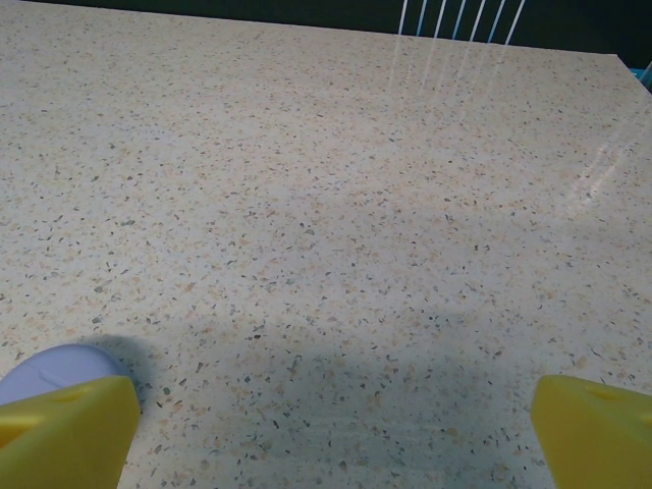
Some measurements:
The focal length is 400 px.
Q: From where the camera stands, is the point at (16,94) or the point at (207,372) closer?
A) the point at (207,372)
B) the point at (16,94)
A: A)
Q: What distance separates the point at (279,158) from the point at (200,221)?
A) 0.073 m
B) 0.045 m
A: A)
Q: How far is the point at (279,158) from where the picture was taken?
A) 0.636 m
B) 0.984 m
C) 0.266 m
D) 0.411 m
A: C)
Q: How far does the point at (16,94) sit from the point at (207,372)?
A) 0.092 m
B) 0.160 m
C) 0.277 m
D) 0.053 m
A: C)
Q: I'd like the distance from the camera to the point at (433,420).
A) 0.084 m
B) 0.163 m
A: B)
